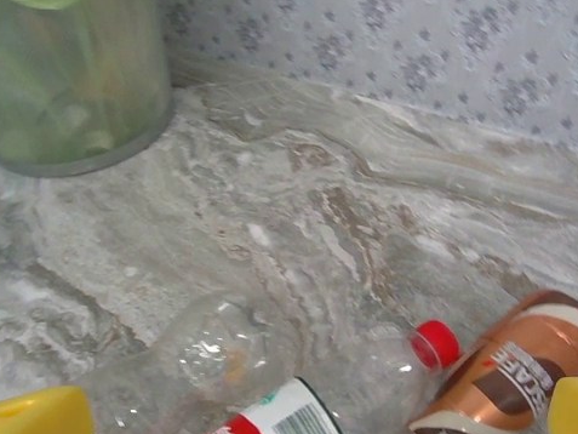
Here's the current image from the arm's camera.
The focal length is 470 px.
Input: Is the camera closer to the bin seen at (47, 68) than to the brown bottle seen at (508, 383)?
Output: no
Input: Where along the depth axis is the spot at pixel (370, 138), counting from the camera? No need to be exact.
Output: 524 mm
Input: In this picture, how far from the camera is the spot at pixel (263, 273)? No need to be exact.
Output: 401 mm
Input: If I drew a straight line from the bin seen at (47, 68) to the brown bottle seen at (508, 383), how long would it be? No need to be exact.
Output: 429 mm
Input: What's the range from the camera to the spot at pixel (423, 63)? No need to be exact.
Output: 543 mm
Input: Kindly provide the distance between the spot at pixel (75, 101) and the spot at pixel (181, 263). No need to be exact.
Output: 184 mm
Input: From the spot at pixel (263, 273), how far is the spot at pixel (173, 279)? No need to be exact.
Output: 75 mm
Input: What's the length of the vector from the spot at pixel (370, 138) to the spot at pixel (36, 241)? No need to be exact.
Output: 347 mm
